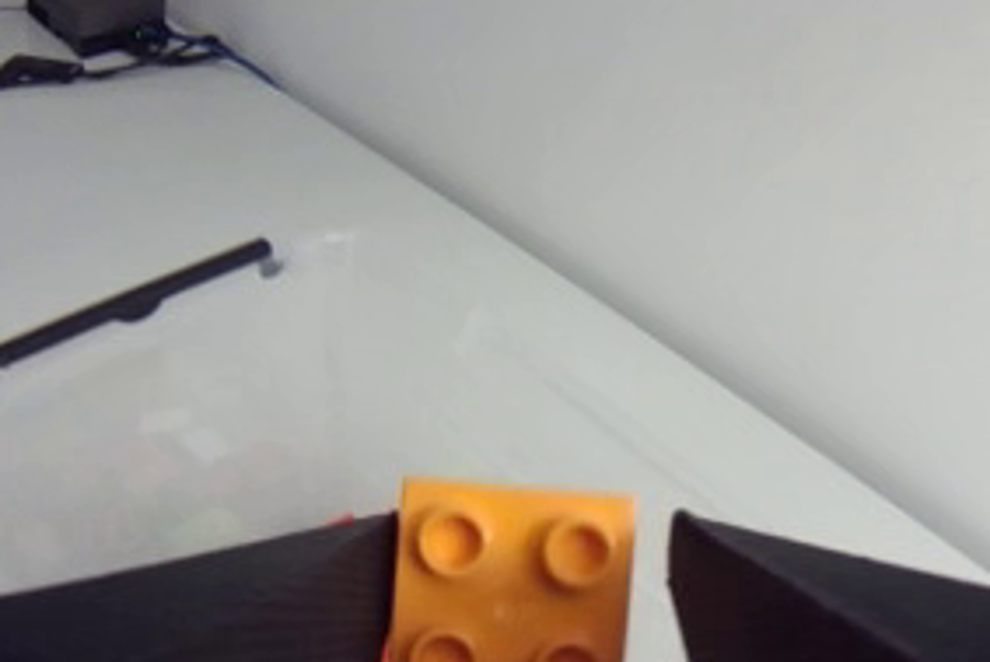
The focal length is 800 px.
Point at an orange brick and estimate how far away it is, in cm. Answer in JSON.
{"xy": [512, 604], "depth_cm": 11.0}
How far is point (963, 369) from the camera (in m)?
0.436
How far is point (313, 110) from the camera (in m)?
0.765
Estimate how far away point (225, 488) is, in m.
0.288
